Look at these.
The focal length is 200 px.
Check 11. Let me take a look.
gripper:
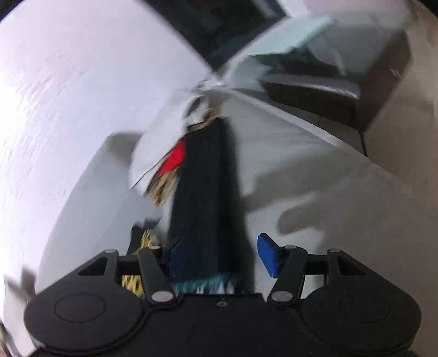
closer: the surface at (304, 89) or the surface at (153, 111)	The surface at (304, 89).
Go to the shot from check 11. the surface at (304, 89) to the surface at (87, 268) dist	44 cm.
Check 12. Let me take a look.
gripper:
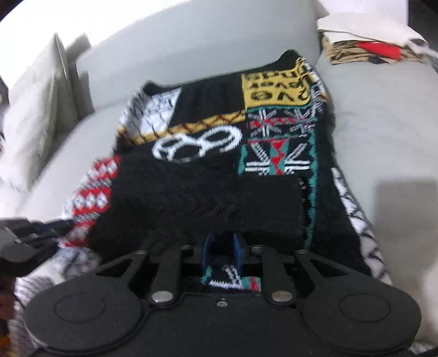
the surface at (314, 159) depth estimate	21 cm.
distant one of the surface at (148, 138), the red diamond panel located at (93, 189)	The surface at (148, 138).
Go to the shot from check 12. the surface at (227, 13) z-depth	37 cm.
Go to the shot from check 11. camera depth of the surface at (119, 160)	46 cm.
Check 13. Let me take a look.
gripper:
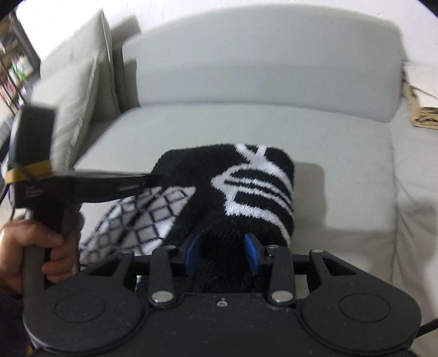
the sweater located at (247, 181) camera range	20 cm.
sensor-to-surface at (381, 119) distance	36 cm.
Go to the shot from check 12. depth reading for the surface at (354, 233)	15 cm.
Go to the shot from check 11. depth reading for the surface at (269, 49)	46 cm.
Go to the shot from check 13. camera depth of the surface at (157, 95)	60 cm.
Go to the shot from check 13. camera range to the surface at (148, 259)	9 cm.
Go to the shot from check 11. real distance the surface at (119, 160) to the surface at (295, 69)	47 cm.
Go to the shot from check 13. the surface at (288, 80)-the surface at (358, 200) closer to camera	The surface at (358, 200).
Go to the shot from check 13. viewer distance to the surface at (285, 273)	7 cm.
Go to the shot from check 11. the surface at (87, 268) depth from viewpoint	7 cm.
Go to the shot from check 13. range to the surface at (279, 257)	8 cm.
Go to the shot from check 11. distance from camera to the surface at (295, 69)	39 cm.
